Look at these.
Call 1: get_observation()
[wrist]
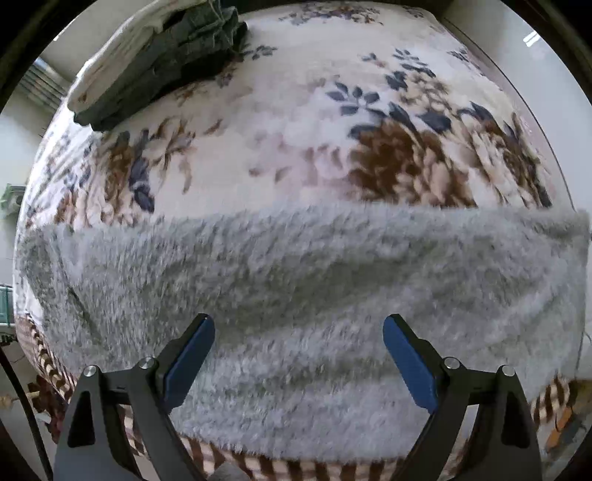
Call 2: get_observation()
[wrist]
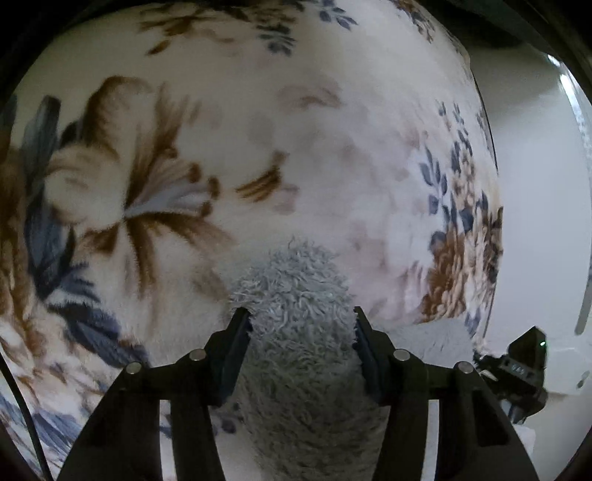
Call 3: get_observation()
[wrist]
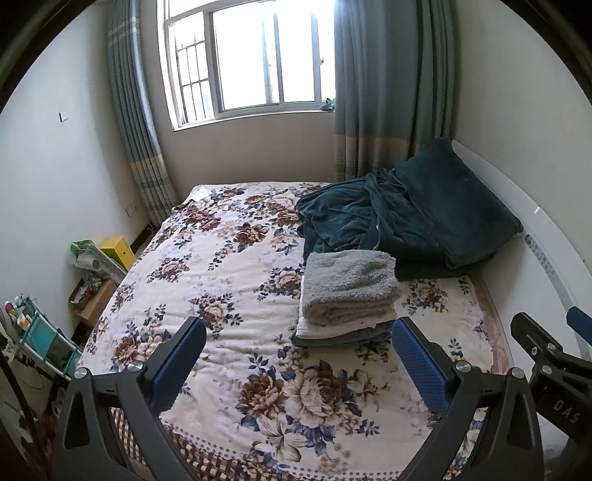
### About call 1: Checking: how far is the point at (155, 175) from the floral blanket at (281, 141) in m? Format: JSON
{"value_m": 0.153}

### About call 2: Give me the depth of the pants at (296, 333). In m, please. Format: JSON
{"value_m": 0.110}

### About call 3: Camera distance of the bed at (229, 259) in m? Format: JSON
{"value_m": 0.959}

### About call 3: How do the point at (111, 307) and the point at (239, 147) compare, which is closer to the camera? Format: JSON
{"value": "point at (111, 307)"}

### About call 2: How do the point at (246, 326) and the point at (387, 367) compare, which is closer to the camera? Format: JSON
{"value": "point at (387, 367)"}

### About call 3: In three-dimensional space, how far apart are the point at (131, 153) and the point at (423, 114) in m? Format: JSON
{"value_m": 2.461}

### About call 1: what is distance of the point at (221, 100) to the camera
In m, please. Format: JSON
{"value_m": 0.228}

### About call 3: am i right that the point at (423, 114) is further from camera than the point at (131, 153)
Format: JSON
{"value": false}

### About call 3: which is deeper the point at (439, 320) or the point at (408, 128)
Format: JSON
{"value": "point at (408, 128)"}

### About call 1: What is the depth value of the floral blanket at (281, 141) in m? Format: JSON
{"value_m": 0.208}

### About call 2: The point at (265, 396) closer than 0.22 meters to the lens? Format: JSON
{"value": true}

